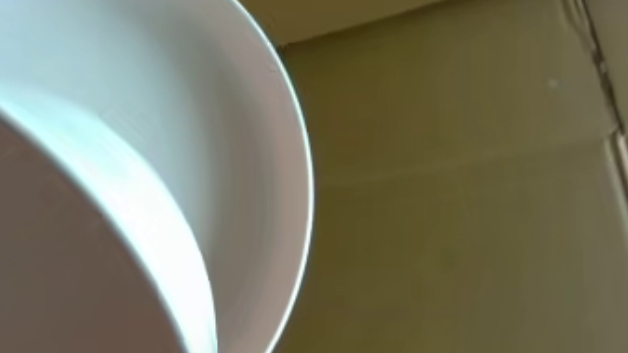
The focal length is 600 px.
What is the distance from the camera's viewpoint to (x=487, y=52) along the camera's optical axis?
719mm

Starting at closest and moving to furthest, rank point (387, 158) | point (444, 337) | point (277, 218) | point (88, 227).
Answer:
1. point (88, 227)
2. point (277, 218)
3. point (444, 337)
4. point (387, 158)

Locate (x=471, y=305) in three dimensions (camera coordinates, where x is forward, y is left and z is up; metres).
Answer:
(0.656, -0.159, -0.135)

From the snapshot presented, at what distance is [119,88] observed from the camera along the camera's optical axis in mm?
206

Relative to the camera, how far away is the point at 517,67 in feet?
2.323

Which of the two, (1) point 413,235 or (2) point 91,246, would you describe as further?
(1) point 413,235

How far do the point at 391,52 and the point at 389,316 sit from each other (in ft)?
1.003

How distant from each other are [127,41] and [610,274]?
1.889 feet

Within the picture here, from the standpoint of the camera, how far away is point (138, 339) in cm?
12.0

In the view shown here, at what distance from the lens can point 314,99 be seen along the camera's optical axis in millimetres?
746

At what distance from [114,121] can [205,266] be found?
0.061 meters

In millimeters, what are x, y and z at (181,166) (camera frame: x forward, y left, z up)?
(201, 45, 3)

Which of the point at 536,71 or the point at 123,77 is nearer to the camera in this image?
the point at 123,77

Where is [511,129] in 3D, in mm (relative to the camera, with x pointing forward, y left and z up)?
(694, -208, 50)

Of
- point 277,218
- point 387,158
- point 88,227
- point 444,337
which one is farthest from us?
point 387,158

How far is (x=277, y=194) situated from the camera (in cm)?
19.3

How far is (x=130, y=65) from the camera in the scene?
20.7 centimetres

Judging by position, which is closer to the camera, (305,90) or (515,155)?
(515,155)

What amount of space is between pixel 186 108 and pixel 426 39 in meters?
0.574

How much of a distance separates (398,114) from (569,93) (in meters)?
0.175

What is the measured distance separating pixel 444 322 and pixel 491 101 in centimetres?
24.6

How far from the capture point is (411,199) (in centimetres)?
69.5

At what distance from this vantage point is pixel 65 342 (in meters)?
0.123
